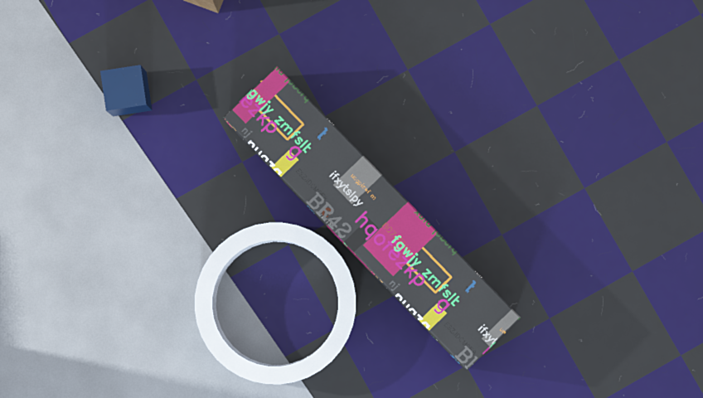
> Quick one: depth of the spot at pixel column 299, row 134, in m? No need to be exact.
0.81 m
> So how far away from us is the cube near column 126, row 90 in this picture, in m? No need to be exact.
0.83 m
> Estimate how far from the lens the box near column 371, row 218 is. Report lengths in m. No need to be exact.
0.81 m
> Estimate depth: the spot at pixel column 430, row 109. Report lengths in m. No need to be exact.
0.85 m
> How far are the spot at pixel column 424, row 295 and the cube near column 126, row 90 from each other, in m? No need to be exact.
0.22 m
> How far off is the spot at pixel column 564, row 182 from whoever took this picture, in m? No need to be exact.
0.85 m
